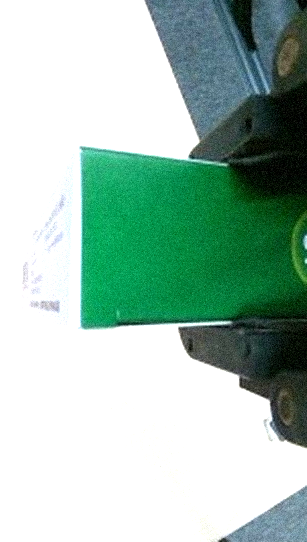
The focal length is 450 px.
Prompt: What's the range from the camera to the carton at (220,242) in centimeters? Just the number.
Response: 8.1

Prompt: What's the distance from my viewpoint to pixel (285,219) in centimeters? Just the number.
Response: 8.5

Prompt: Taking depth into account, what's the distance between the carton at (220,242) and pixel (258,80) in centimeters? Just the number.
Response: 136.5

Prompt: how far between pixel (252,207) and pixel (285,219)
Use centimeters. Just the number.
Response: 0.7

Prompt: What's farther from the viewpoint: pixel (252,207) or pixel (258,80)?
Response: pixel (258,80)

